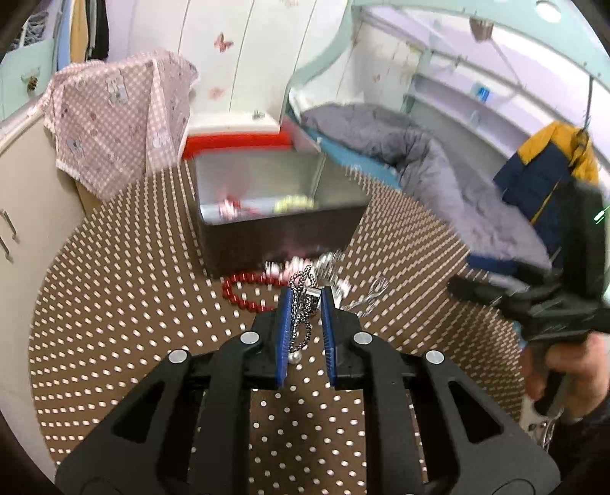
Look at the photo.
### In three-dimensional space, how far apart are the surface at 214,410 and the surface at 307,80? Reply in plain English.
Estimated: 175.7 cm.

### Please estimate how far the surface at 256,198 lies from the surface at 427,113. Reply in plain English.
They're about 208.8 cm apart.

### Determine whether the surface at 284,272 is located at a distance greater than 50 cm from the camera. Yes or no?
No.

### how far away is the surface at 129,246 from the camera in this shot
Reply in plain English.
18.4 cm or so.

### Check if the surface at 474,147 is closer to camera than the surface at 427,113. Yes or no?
Yes.

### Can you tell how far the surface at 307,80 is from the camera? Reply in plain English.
I'd estimate 138.9 cm.

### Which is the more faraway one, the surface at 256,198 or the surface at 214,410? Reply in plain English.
It's the surface at 256,198.

